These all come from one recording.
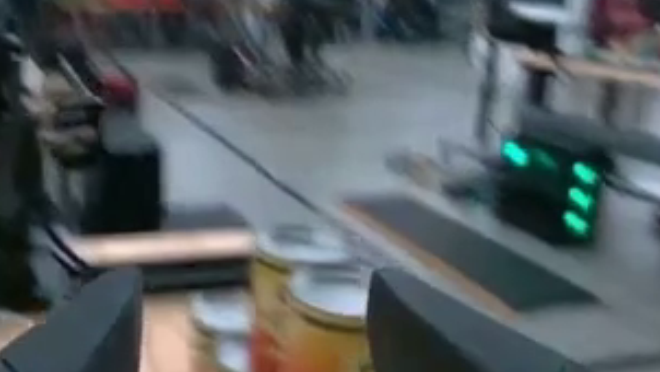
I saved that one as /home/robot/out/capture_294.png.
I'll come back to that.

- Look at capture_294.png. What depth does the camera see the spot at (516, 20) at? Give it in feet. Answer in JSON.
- {"estimate_ft": 14.7}
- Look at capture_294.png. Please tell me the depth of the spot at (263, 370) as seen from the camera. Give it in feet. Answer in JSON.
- {"estimate_ft": 1.5}
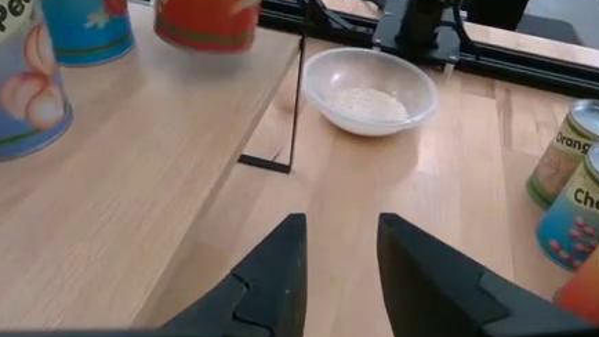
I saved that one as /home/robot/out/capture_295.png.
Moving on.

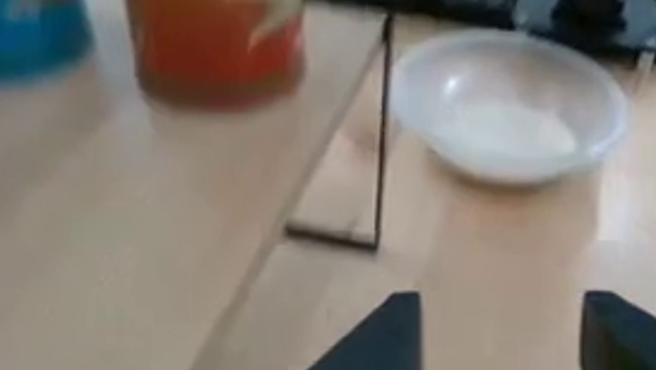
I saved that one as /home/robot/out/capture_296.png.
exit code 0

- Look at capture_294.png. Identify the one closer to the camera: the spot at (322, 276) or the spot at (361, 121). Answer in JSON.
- {"estimate": "spot at (322, 276)"}
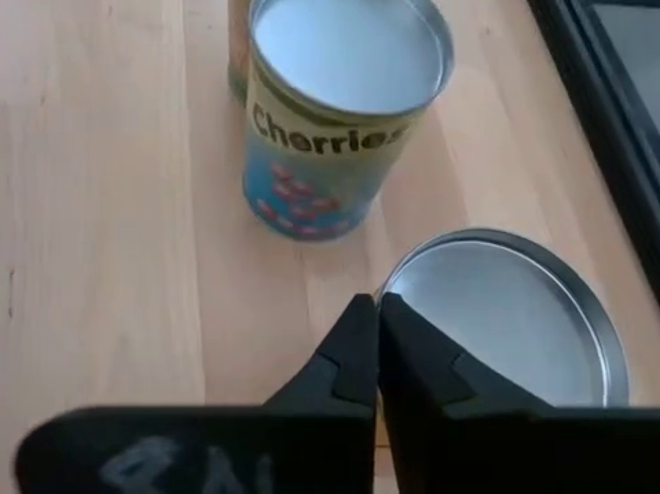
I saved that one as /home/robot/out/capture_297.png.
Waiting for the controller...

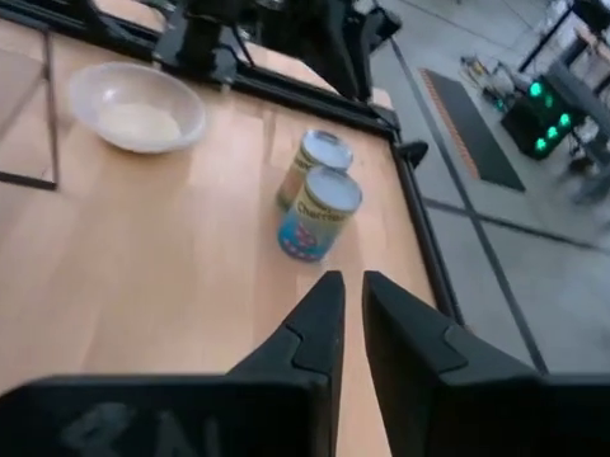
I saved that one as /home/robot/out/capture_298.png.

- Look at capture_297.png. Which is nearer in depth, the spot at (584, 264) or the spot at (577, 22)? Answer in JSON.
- {"estimate": "spot at (584, 264)"}
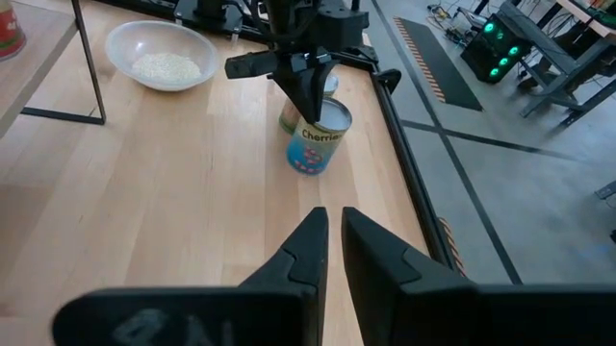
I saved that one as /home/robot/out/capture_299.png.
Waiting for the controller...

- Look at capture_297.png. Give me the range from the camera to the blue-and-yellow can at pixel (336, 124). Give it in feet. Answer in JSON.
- {"estimate_ft": 0.5}
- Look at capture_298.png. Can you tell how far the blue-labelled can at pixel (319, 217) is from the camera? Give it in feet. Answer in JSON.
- {"estimate_ft": 1.5}
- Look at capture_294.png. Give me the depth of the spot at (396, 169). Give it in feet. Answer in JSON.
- {"estimate_ft": 16.2}
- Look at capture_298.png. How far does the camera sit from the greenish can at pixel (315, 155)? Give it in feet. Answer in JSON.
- {"estimate_ft": 1.6}
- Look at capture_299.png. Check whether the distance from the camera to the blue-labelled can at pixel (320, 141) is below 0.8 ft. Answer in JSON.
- {"estimate": false}
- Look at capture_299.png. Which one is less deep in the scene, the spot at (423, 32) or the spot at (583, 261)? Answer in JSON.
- {"estimate": "spot at (583, 261)"}
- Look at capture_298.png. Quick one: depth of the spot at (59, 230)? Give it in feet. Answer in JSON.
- {"estimate_ft": 1.3}
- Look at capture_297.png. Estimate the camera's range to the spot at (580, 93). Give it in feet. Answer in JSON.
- {"estimate_ft": 0.9}
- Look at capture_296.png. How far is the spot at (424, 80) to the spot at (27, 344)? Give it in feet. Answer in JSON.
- {"estimate_ft": 1.2}
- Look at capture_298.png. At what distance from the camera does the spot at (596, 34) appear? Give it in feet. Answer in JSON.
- {"estimate_ft": 11.3}
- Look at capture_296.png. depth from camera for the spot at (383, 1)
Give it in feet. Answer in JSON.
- {"estimate_ft": 2.3}
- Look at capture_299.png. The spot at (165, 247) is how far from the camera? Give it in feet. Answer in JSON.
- {"estimate_ft": 1.1}
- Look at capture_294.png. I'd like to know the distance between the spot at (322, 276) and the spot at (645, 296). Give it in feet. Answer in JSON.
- {"estimate_ft": 10.7}
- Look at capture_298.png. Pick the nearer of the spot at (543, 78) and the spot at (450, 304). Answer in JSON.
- {"estimate": "spot at (450, 304)"}
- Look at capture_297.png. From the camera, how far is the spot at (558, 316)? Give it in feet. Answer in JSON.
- {"estimate_ft": 0.5}
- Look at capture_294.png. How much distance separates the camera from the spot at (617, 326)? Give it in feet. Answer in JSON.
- {"estimate_ft": 9.9}
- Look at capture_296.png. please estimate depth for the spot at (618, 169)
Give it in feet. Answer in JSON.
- {"estimate_ft": 1.7}
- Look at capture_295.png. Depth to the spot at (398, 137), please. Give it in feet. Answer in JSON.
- {"estimate_ft": 1.7}
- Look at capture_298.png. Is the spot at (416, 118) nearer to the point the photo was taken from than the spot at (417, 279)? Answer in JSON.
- {"estimate": false}
